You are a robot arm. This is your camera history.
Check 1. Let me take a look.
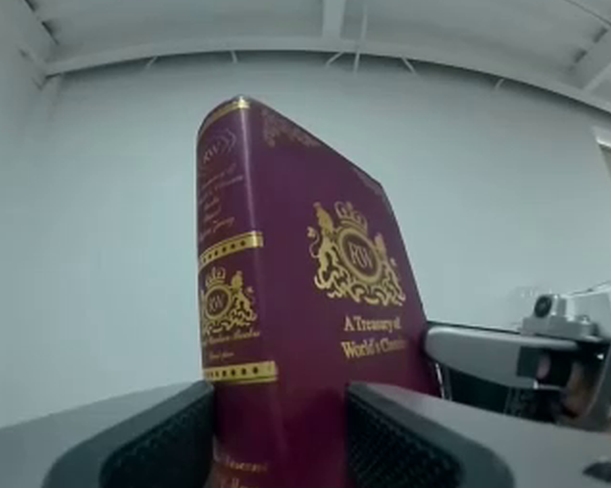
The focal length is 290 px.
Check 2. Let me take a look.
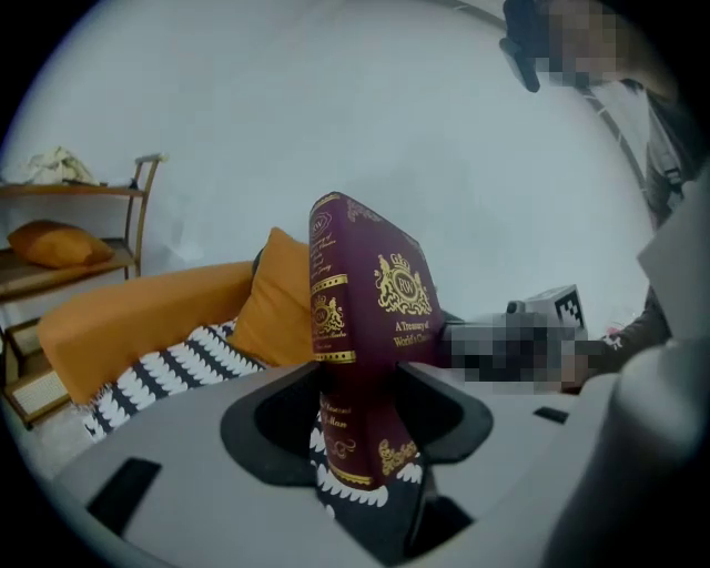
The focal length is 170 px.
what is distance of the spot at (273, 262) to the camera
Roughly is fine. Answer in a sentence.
I'd say 0.4 m.
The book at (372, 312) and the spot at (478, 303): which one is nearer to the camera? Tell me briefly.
Should be the book at (372, 312).
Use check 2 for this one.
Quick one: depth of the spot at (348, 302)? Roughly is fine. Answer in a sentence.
I'd say 0.1 m.
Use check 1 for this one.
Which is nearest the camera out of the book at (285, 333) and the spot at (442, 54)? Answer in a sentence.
It looks like the book at (285, 333) is nearer.
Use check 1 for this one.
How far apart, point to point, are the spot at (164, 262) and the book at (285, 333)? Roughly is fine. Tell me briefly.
Roughly 1.3 m.
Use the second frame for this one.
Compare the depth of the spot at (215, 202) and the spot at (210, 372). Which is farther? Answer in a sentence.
The spot at (215, 202) is deeper.
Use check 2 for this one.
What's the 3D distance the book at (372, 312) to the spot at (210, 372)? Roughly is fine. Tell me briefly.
Roughly 0.5 m in a straight line.
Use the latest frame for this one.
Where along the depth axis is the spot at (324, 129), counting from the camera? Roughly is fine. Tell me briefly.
0.5 m.
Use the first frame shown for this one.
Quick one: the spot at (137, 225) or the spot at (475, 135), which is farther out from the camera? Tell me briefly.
Looks like the spot at (475, 135).
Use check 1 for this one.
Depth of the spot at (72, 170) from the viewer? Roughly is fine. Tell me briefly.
Looks like 1.3 m.
